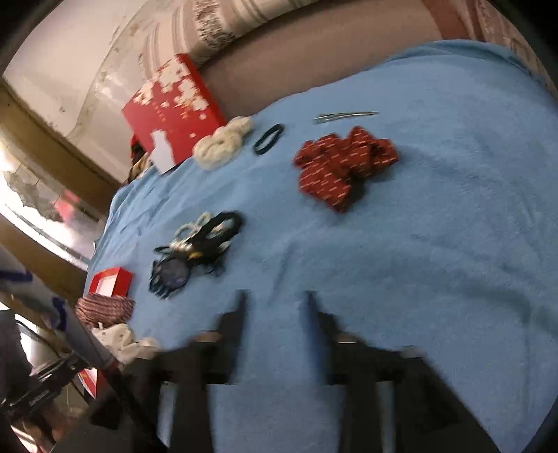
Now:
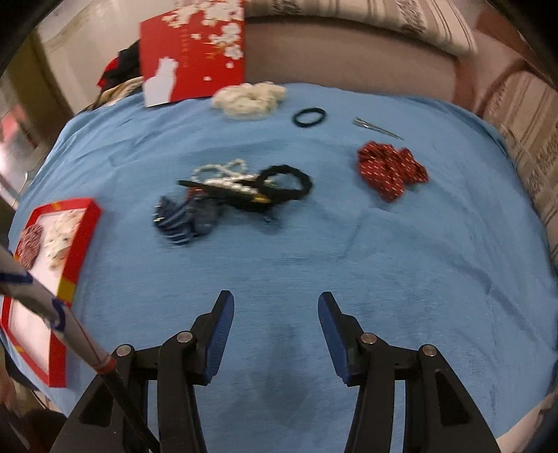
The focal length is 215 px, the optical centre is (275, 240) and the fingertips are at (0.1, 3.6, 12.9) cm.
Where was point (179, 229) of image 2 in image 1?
[157, 287]
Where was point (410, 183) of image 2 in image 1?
[372, 172]
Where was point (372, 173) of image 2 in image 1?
[309, 183]
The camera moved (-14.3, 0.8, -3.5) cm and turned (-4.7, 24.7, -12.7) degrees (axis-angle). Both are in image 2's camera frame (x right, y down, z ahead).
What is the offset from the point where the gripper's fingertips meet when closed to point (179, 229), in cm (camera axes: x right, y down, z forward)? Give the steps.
Match in image 1: (157, 287)
Lens distortion: too large to triangulate
Depth by eye ≈ 18.8 cm
Right of the camera ≈ -9.0 cm
Down from the camera ≈ -1.1 cm
Offset = (right, down, depth) − fingertips = (-9.0, -1.1, 18.8) − (0.1, 3.6, 12.9) = (-9.1, -4.7, 5.9) cm
Is that point where the fingertips would close? no
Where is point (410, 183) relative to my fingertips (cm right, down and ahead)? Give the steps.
Match in image 1: (372, 172)
Lens distortion: too large to triangulate
Depth by eye ≈ 21.3 cm
Right of the camera ≈ 16.1 cm
Down from the camera ≈ -6.9 cm
Offset = (right, down, depth) − fingertips = (16.1, -6.9, 21.3) − (0.1, 3.6, 12.9) = (16.0, -10.5, 8.4) cm
Is that point where the fingertips would close? no
